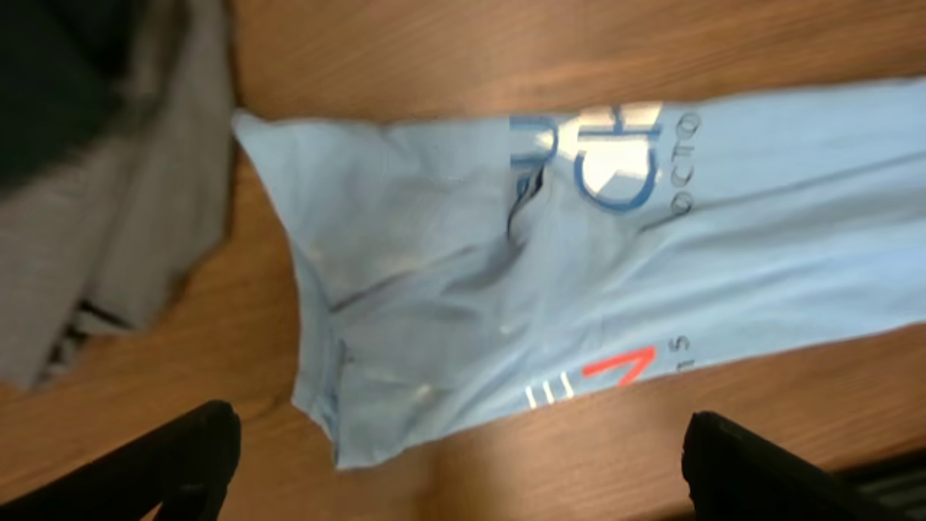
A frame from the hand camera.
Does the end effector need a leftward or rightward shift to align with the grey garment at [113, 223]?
left
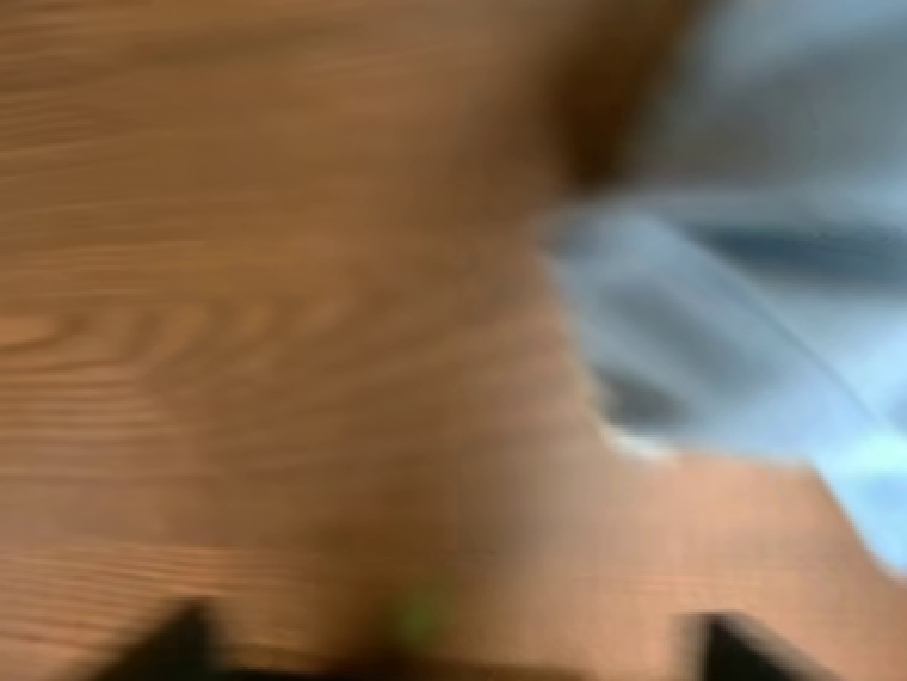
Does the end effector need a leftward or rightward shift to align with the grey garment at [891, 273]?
right
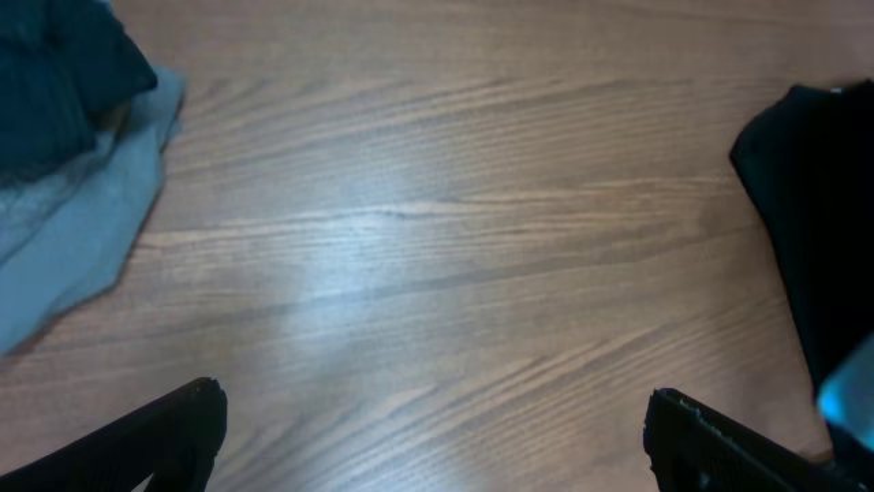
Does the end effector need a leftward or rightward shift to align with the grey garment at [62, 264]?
left
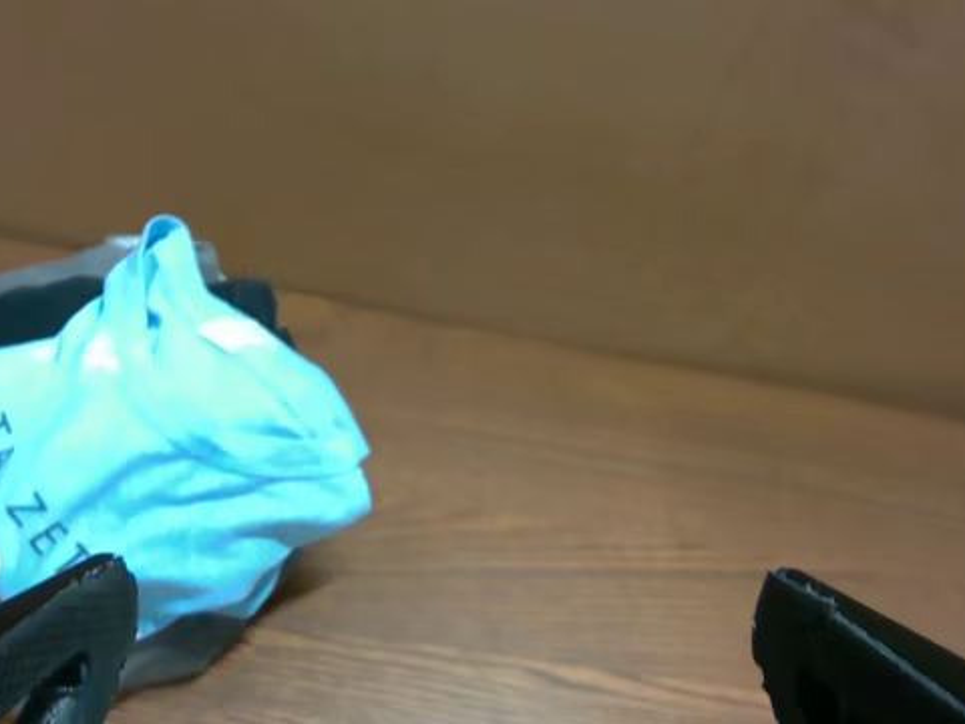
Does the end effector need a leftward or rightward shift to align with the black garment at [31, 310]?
left
